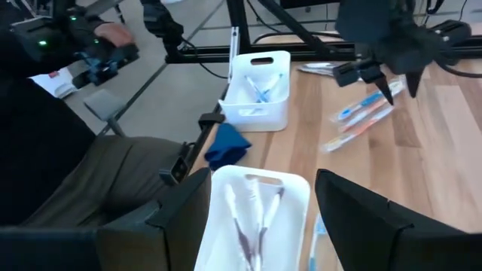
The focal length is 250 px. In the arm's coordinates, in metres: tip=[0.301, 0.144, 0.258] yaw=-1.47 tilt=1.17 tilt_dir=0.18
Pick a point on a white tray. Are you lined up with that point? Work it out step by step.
White tray: at (297, 187)
Where the gripper would land if it went straight down: below the image
Error right in the image ~ 0.029 m
Error up in the image ~ 0.127 m
Image right, in the arm's axes = (cos(yaw), sin(yaw)) = (cos(-1.47), sin(-1.47)) = (0.101, -0.995)
Image up, in the arm's axes = (-sin(yaw), cos(yaw)) = (0.995, 0.101)
Move = error right * image right + error up * image up = 0.029 * (0.101, -0.995) + 0.127 * (0.995, 0.101) = (0.129, -0.016) m
New position = tip + move = (0.301, 0.144) + (0.129, -0.016) = (0.430, 0.128) m
Distance to move = sqrt(0.129**2 + (-0.016)**2) = 0.130 m
Lined up (within 0.02 m)? 0.130 >= 0.02, so no
